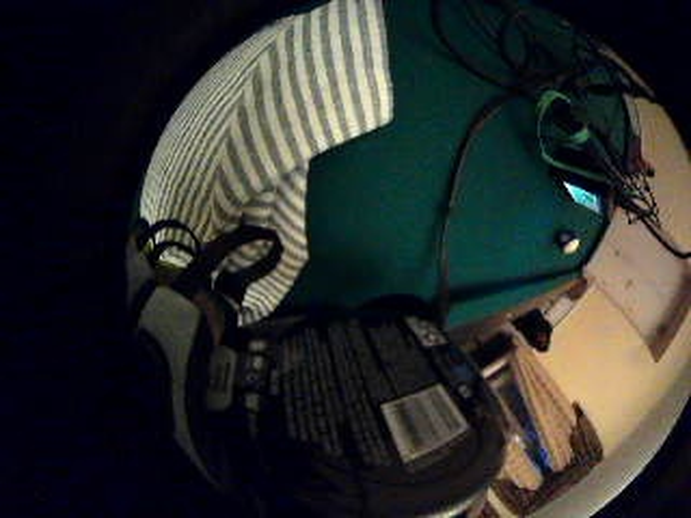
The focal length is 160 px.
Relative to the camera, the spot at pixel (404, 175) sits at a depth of 12.9 centimeters.
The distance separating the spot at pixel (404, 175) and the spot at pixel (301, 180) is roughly 8.4 centimeters.
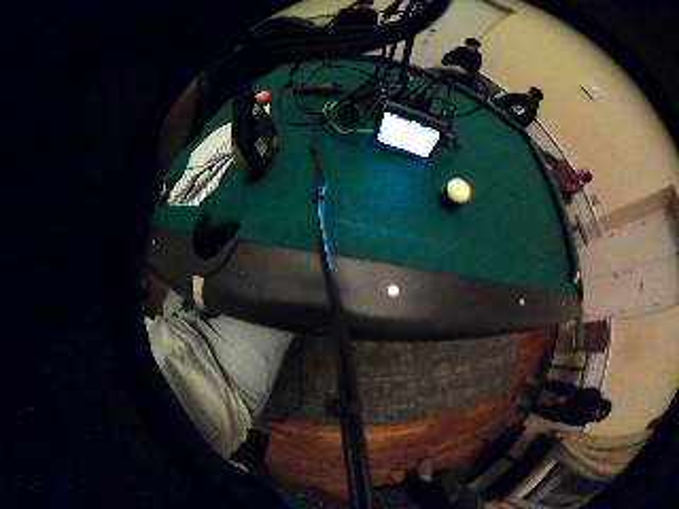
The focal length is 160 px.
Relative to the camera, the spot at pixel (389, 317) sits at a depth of 21.4 centimeters.
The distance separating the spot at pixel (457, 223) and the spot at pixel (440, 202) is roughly 5.4 centimeters.
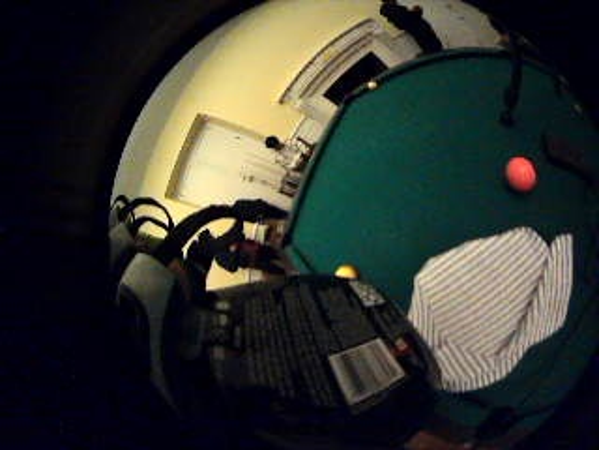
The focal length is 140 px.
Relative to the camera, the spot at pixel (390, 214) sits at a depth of 31.9 centimeters.
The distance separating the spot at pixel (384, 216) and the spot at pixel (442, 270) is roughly 18.1 centimeters.
